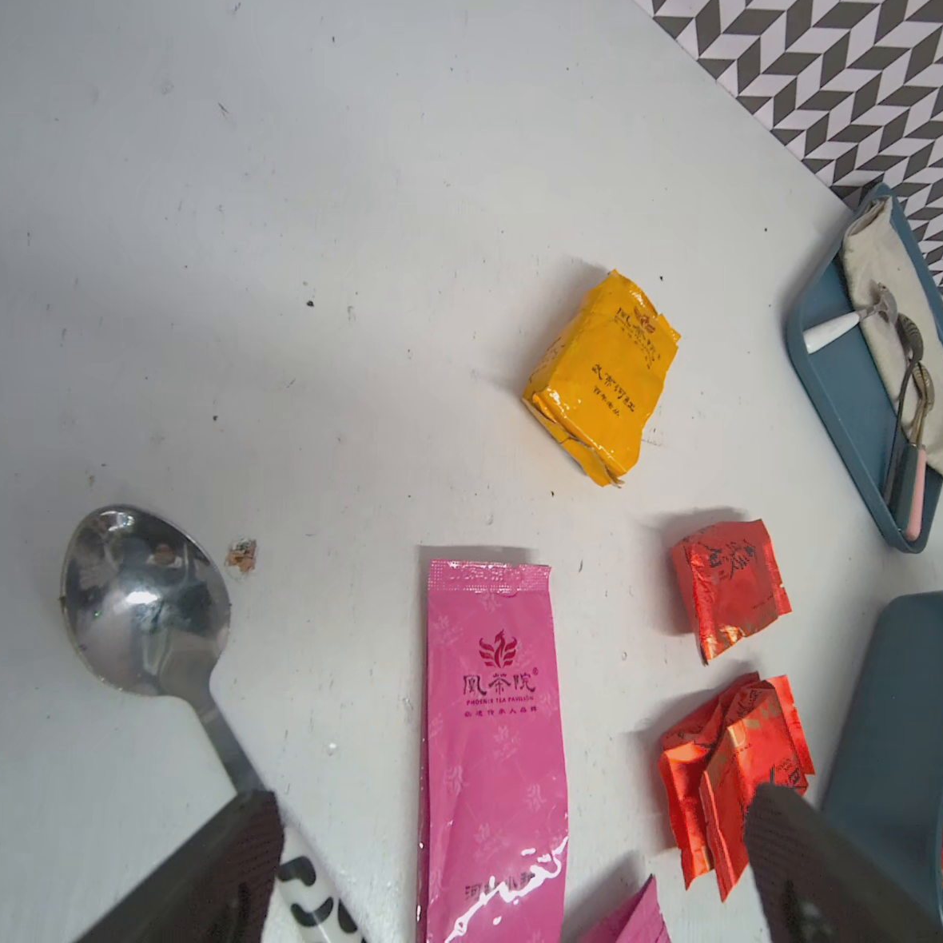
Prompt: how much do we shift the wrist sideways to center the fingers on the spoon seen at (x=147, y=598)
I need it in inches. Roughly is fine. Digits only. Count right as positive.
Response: -3

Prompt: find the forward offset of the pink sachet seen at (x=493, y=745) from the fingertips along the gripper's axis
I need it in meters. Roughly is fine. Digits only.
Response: 0.08

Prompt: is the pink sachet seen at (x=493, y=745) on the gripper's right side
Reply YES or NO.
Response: YES

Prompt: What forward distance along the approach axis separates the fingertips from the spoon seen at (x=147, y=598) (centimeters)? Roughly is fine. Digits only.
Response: 6

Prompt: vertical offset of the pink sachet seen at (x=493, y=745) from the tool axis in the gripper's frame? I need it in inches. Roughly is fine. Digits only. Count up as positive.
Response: -4

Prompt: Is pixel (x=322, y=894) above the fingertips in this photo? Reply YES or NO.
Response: NO

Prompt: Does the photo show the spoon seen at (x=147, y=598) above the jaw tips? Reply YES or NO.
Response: YES

